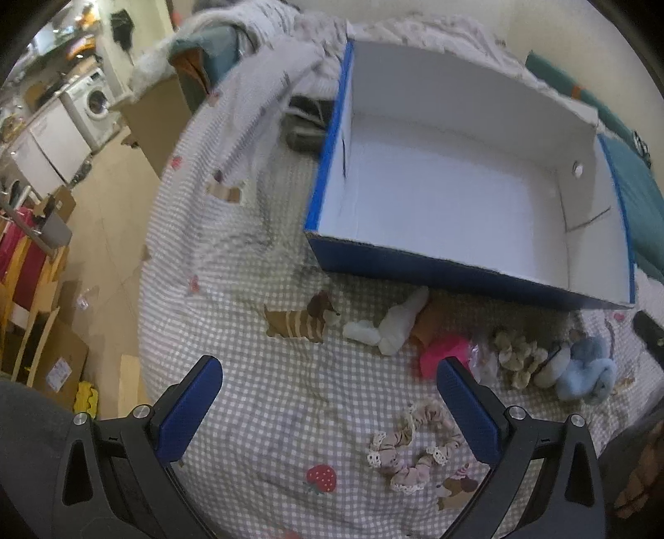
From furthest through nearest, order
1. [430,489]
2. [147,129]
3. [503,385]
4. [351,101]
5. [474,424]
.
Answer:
[147,129]
[351,101]
[503,385]
[430,489]
[474,424]

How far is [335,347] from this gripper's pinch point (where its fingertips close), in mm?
85

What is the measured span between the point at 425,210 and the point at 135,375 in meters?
0.794

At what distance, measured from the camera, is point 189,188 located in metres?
0.282

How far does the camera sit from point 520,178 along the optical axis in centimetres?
25.8

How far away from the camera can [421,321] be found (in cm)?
22.4

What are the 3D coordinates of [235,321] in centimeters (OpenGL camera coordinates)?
(-8.8, -3.7, -22.7)

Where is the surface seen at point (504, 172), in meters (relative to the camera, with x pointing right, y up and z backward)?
(0.235, 0.148, -0.261)

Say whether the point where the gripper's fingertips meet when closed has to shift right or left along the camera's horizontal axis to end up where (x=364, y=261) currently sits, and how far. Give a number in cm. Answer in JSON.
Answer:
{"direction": "right", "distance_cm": 2.6}

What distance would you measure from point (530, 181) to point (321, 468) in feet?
1.359

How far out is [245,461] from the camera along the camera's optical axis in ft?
0.504

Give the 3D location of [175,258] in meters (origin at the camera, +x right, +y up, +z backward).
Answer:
(-0.179, 0.027, -0.259)

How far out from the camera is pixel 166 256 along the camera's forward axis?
256mm

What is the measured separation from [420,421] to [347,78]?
0.960 ft

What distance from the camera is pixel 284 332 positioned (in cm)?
21.7

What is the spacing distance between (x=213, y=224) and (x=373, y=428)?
272 millimetres

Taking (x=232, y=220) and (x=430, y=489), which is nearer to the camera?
(x=430, y=489)

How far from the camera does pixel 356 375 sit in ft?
0.662

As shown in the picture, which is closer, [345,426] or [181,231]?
[345,426]

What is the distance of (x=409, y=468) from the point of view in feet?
0.465

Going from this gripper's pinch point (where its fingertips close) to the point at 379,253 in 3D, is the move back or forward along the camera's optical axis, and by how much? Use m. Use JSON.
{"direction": "forward", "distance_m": 0.021}

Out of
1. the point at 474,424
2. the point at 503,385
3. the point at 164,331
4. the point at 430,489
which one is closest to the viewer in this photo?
the point at 474,424

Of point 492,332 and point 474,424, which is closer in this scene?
point 474,424

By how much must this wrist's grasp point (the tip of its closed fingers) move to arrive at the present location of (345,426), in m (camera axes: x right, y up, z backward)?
(0.012, -0.074, -0.040)

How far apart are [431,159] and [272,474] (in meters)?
0.361

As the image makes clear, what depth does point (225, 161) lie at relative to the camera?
0.301m

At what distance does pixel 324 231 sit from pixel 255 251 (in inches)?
4.34
